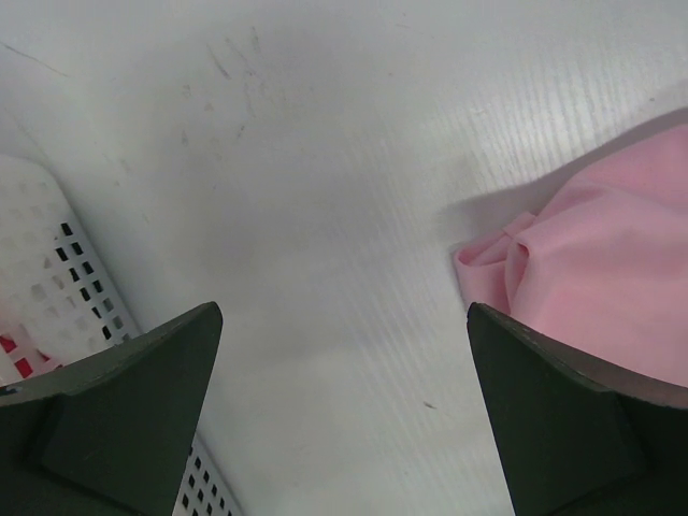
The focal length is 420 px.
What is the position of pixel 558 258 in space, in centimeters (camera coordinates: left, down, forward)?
(-7.9, -0.2, 15.6)

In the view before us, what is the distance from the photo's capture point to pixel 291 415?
0.815ft

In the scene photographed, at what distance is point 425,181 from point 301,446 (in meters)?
0.17

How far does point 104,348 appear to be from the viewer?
196mm

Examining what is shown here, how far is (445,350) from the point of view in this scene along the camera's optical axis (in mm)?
223

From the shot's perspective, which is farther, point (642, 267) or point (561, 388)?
point (642, 267)

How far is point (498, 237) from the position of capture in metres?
0.20

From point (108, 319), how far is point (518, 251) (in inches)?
7.57

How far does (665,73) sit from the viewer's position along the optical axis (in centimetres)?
17.2

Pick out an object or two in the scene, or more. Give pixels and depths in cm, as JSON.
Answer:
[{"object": "pink cloth", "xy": [602, 280], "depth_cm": 19.2}, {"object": "white perforated basket", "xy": [42, 280], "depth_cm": 17.2}]

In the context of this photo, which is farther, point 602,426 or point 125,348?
point 125,348

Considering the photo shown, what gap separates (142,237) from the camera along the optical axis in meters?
0.22

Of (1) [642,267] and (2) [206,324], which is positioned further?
(1) [642,267]

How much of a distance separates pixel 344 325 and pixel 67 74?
18.4 cm

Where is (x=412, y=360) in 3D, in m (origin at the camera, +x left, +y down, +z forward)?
(-0.036, 0.052, 0.228)

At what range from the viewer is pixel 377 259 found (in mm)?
212

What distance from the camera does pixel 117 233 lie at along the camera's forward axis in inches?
8.81
